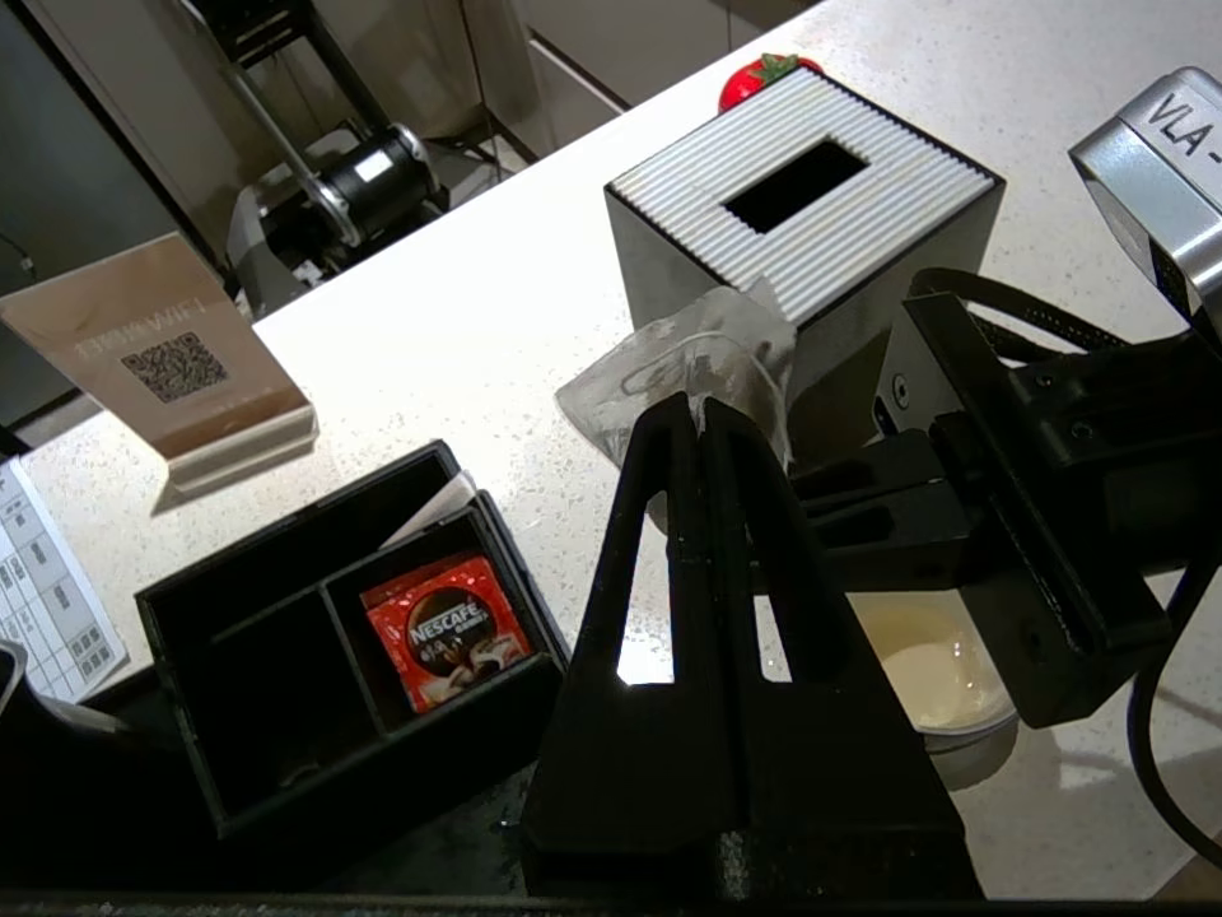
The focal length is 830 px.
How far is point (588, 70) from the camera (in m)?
1.253
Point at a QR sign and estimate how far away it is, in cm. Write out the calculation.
Location: (173, 367)
Endpoints: (141, 381), (211, 354)
Size in pixels = sqrt((211 - 141)**2 + (381 - 354)**2) = 75 px
True size ~ 4.4 cm
Depth = focal length * true size / size in pixels = 830 * 4.4 / 75 = 48.7 cm
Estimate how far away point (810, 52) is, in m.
0.690
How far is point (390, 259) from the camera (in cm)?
61.1
